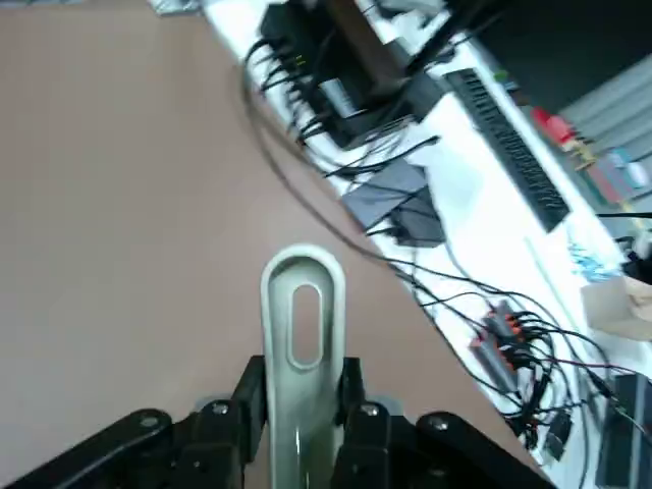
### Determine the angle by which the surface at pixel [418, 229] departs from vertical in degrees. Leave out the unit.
80

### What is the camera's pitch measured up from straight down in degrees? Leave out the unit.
37

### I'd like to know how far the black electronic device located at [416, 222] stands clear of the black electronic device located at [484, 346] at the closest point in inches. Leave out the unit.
6.4

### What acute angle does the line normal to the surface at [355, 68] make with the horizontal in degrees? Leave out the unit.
4

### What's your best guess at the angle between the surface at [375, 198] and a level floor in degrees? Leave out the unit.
26

